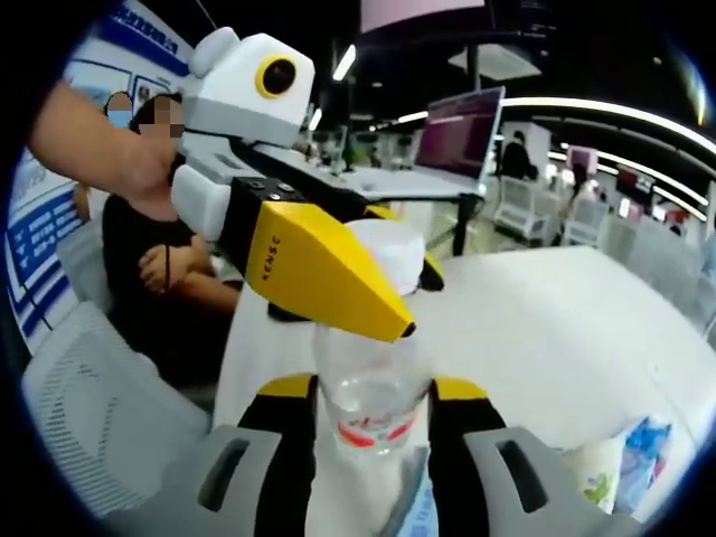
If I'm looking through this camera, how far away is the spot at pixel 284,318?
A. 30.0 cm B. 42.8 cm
A.

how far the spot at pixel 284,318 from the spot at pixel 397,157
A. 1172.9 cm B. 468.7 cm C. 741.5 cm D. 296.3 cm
B.

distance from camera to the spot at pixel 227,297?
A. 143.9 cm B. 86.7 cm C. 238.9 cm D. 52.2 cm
D.

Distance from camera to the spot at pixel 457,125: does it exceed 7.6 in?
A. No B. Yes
B.

